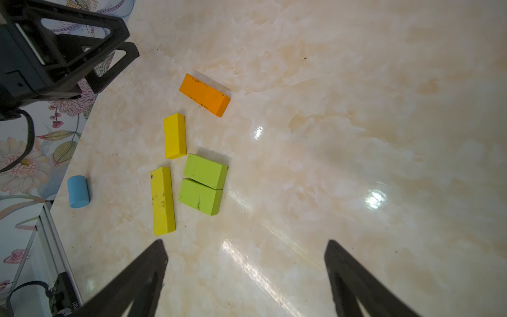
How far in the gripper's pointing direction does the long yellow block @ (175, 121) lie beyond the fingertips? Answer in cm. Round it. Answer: 20 cm
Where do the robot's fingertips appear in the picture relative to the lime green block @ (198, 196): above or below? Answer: below
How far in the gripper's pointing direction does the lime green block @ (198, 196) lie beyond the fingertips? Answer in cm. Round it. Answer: 12 cm
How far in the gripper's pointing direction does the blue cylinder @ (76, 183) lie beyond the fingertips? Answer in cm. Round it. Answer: 24 cm
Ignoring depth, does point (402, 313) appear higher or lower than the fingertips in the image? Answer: lower
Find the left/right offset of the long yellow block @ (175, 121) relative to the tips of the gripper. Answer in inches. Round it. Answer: left by 4 in
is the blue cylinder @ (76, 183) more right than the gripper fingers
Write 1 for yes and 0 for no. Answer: 0
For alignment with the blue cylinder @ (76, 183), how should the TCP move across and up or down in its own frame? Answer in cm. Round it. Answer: left by 36 cm / down by 13 cm
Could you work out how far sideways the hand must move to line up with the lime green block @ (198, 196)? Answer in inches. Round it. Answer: left by 3 in
